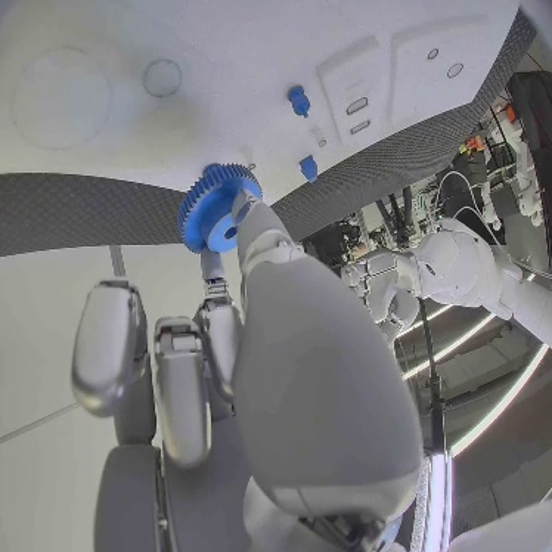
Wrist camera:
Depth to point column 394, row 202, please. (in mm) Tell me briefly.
In this image, the depth of point column 394, row 202 is roughly 727 millimetres.
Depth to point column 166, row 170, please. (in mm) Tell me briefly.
In this image, the depth of point column 166, row 170 is roughly 166 millimetres.
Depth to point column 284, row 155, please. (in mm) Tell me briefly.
In this image, the depth of point column 284, row 155 is roughly 229 millimetres.
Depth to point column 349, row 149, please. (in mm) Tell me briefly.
In this image, the depth of point column 349, row 149 is roughly 258 millimetres.
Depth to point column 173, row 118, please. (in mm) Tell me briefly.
In this image, the depth of point column 173, row 118 is roughly 121 millimetres.
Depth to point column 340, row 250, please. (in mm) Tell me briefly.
In this image, the depth of point column 340, row 250 is roughly 1829 millimetres.
